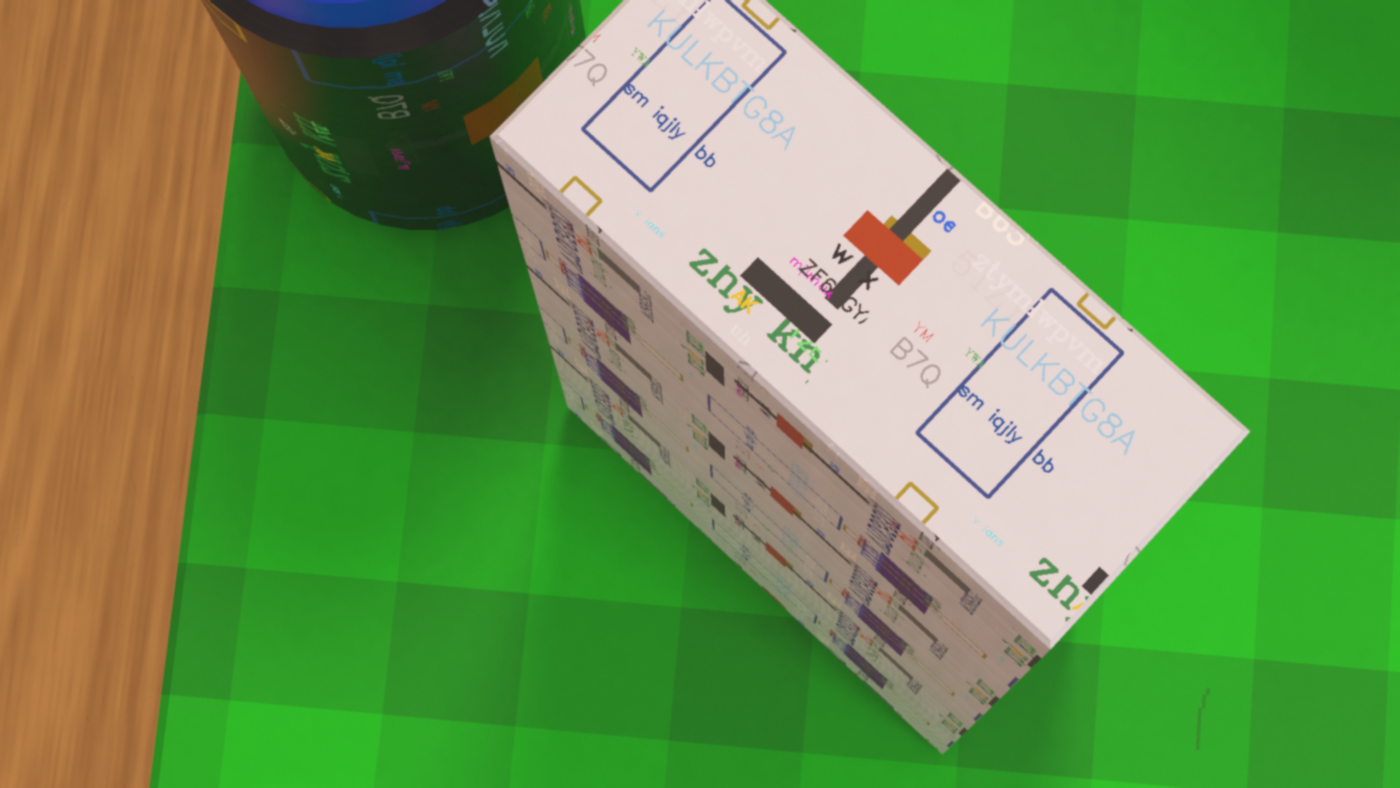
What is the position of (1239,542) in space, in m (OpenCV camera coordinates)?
(0.098, 0.027, 0.523)

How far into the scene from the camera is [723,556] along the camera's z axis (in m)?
0.523

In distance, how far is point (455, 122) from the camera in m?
0.469

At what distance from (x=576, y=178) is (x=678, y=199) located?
13 millimetres

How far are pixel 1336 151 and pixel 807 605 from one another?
0.137m

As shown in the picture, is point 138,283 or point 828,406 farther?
point 138,283

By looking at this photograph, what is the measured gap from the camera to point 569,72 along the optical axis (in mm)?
356

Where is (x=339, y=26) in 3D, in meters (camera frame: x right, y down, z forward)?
(-0.053, -0.054, 0.422)

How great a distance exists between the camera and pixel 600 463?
52.7cm

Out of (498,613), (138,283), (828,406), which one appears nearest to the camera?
(828,406)

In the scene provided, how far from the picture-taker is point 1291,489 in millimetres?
524

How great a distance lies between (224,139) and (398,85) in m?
0.965

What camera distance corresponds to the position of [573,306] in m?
0.418

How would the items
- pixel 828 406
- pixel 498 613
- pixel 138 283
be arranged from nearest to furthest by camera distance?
1. pixel 828 406
2. pixel 498 613
3. pixel 138 283

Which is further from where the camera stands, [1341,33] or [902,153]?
[1341,33]

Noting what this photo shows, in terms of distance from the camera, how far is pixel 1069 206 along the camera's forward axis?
1.755ft

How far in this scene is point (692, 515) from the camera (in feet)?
1.687

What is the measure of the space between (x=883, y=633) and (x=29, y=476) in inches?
38.36

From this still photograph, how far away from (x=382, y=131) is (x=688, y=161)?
0.408 ft

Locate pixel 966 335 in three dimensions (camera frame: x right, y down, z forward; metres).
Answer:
(0.032, -0.007, 0.349)

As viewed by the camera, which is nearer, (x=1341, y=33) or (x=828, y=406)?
(x=828, y=406)

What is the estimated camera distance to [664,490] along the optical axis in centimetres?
51.6

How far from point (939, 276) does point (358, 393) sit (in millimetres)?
202
